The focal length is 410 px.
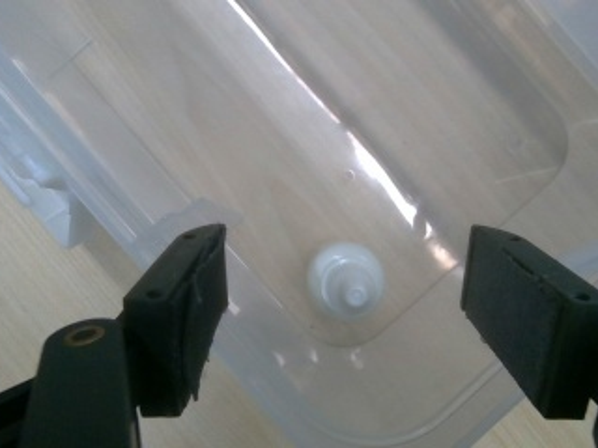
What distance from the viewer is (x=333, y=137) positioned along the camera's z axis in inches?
8.52

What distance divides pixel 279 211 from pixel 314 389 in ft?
0.313

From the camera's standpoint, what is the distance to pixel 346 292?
21.5 cm

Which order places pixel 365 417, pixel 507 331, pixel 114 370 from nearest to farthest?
pixel 114 370 → pixel 507 331 → pixel 365 417

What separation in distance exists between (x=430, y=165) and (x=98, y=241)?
0.592 ft

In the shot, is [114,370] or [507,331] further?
[507,331]

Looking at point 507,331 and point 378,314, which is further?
point 378,314

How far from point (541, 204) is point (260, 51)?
0.565 feet

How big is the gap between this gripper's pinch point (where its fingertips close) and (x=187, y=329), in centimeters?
5.1

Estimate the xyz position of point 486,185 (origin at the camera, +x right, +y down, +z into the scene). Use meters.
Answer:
(0.101, -0.021, 0.216)

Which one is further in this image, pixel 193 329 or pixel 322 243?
pixel 322 243

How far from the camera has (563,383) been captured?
6.9 cm

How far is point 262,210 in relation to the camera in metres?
0.215

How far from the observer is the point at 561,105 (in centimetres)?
21.8

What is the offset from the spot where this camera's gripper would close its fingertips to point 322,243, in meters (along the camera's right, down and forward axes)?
(0.001, 0.004, 0.103)

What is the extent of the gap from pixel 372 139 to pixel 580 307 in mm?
162

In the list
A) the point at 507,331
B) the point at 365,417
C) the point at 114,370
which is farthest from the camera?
the point at 365,417

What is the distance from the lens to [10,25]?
217 mm

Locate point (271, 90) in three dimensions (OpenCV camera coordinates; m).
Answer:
(-0.014, -0.071, 0.217)

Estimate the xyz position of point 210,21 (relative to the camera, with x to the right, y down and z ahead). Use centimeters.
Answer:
(-4.7, -10.8, 21.7)

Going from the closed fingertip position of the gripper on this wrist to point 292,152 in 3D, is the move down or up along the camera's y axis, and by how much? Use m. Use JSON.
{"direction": "up", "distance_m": 0.045}

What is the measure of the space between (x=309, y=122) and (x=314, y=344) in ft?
0.386

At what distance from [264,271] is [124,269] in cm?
7.3

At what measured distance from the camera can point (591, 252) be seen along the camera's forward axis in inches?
8.51

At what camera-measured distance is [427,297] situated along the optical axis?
0.215m

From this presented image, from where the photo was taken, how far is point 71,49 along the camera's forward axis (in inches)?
8.52

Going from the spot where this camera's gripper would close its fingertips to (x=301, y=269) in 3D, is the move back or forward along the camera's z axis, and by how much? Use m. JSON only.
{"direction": "forward", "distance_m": 0.102}
